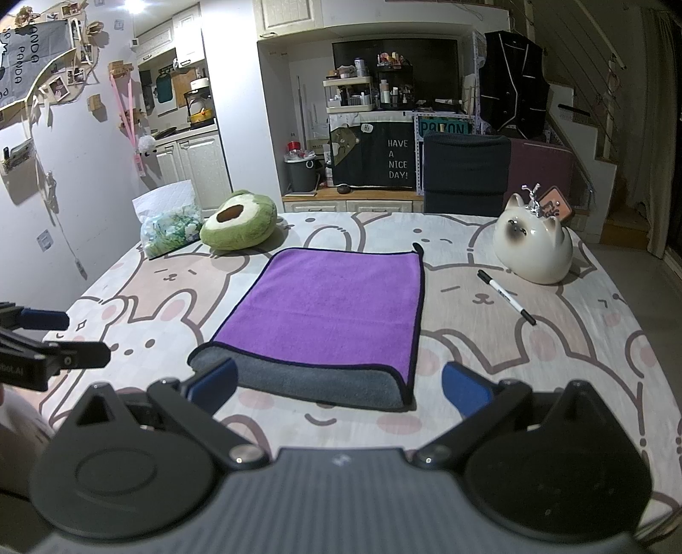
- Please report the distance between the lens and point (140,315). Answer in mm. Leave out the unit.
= 521
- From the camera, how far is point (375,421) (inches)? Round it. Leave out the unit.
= 13
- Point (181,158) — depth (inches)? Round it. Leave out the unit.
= 91
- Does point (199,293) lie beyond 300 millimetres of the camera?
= Yep.
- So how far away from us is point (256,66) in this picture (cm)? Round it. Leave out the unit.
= 175
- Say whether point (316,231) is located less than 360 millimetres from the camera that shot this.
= Nope.
